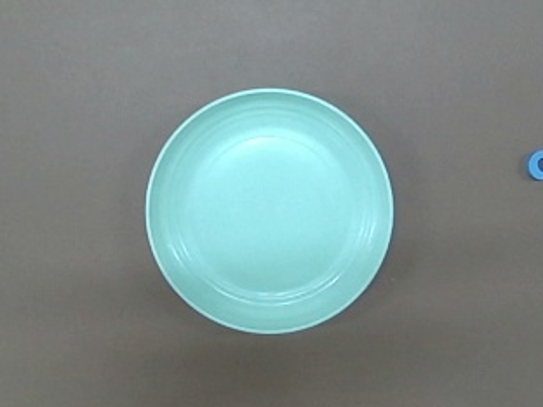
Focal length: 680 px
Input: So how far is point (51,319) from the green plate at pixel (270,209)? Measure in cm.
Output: about 20.9 cm
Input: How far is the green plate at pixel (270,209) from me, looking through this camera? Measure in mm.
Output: about 561 mm
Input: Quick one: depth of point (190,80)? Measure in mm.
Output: about 551 mm
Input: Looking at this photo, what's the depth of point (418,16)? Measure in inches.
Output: about 21.4 in
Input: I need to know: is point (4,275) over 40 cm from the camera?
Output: yes
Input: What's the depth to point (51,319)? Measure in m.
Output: about 0.575 m
